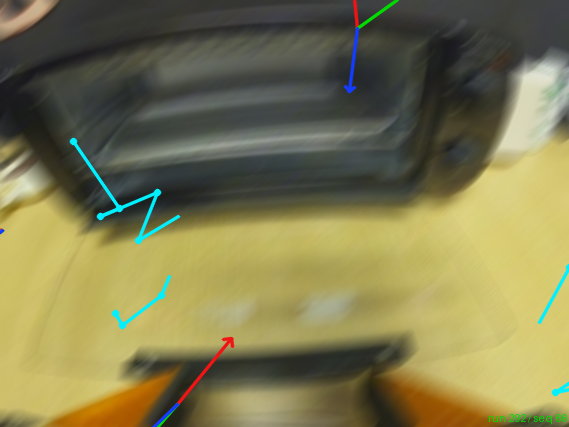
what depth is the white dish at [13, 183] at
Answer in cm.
39.2 centimeters
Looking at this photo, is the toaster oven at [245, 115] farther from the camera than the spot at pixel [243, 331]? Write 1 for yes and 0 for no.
1
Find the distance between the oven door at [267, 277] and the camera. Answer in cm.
25.0 centimeters
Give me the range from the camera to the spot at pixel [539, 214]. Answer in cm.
30.1 centimeters
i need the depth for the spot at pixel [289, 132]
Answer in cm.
27.4 centimeters
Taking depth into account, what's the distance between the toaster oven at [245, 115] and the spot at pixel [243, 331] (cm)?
22.3 centimeters
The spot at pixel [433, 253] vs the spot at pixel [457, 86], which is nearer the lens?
The spot at pixel [457, 86]
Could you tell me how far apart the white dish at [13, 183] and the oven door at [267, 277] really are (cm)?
42.4 centimeters
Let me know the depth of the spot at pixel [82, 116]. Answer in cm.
24.8 centimeters
